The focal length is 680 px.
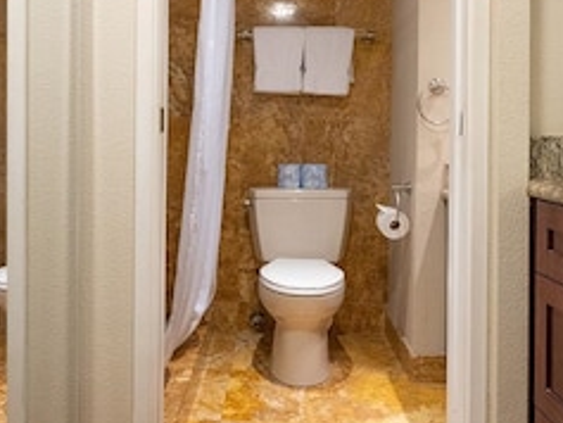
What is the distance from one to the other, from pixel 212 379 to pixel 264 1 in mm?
1914

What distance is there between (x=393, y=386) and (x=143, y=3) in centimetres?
198

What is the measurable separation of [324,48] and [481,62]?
1950 millimetres

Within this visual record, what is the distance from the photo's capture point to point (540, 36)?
1.65 m

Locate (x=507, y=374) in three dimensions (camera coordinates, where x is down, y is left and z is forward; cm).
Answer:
(38, -54, 168)

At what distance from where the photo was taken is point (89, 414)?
1.73 metres

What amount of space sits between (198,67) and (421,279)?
134 centimetres

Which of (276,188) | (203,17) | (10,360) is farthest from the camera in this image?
(276,188)

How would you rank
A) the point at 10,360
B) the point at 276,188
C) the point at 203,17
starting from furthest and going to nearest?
the point at 276,188
the point at 203,17
the point at 10,360

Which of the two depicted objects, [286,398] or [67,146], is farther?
[286,398]

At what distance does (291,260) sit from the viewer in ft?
10.4

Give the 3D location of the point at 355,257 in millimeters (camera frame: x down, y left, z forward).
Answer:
(230, -388, 3661)

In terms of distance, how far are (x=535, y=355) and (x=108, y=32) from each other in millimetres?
1271

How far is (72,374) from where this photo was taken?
1.70 m

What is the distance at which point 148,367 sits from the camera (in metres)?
1.71

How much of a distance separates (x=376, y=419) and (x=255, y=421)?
44 cm

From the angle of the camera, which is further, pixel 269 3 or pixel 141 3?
pixel 269 3

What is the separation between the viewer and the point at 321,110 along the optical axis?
3605 mm

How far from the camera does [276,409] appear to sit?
8.73ft

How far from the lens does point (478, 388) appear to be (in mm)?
1703

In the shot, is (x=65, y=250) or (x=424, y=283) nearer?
(x=65, y=250)

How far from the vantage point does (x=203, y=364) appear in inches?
124

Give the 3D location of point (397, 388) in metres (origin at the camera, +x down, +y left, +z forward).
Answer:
(0.71, -0.48, 2.92)
